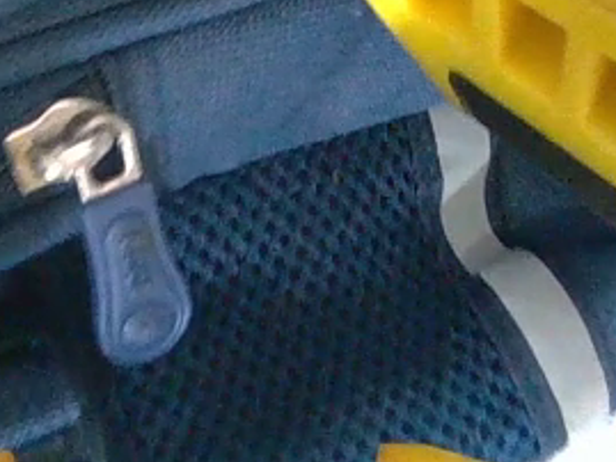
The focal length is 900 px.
Question: the camera and the spot at (312, 222) more than 300 mm apart?
A) Yes B) No
Answer: B

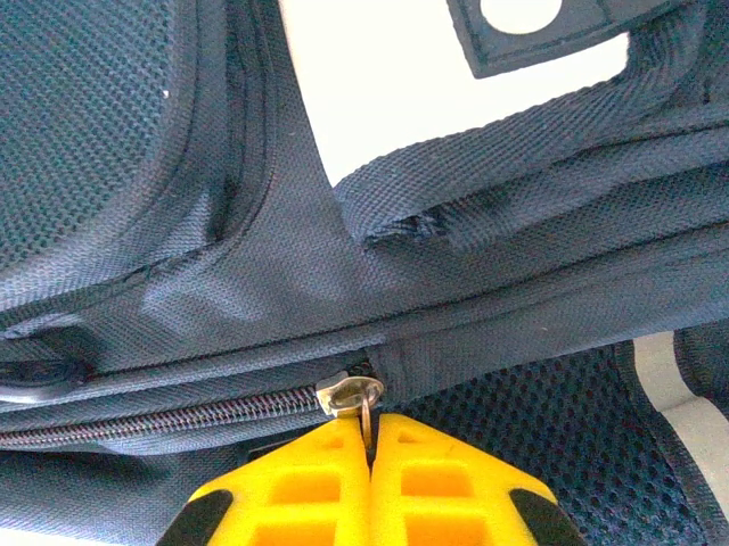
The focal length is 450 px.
Question: the camera and the spot at (412, 473) more than 50 mm apart?
A) Yes B) No
Answer: A

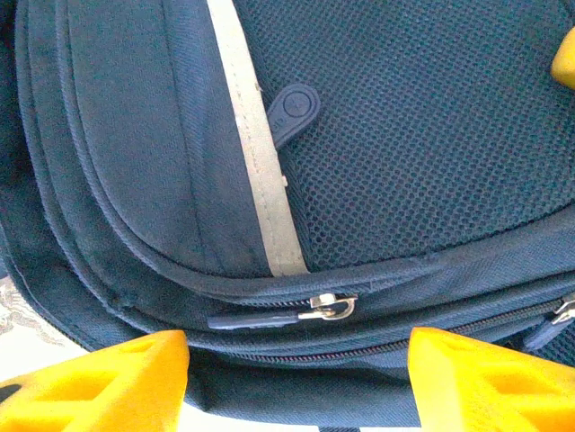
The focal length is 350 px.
Question: the camera and the spot at (393, 349) more than 70 mm apart?
A) Yes B) No
Answer: A

